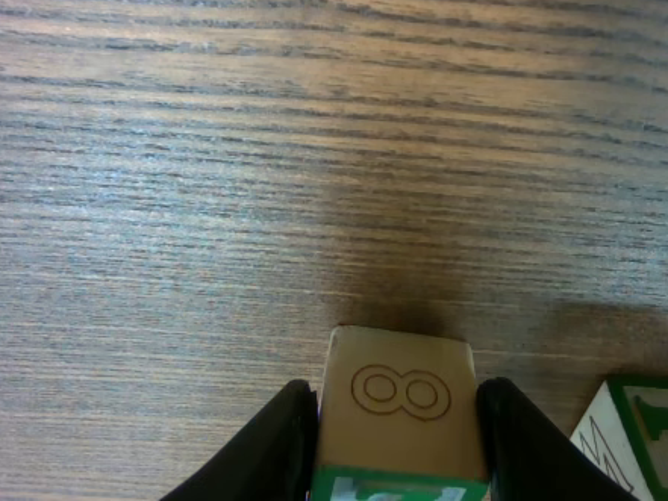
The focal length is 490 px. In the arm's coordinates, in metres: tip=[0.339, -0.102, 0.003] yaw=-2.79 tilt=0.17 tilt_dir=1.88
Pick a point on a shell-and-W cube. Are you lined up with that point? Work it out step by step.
Shell-and-W cube: at (665, 435)
Going straight down, the gripper lands at: (399, 346)
Error right in the picture ~ 0.056 m
Error up in the picture ~ -0.011 m
Picture right, in the arm's axes = (cos(yaw), sin(yaw)) = (cos(-2.79), sin(-2.79)) = (-0.939, -0.344)
Picture up, in the arm's axes = (-sin(yaw), cos(yaw)) = (0.344, -0.939)
Move = error right * picture right + error up * picture up = 0.056 * (-0.939, -0.344) + (-0.011) * (0.344, -0.939) = (-0.056, -0.009) m
New position = tip + move = (0.339, -0.102) + (-0.056, -0.009) = (0.283, -0.111) m
Length of the move = sqrt((-0.056)**2 + (-0.009)**2) = 0.057 m
Lined up (within 0.02 m)? 0.057 >= 0.02, so no
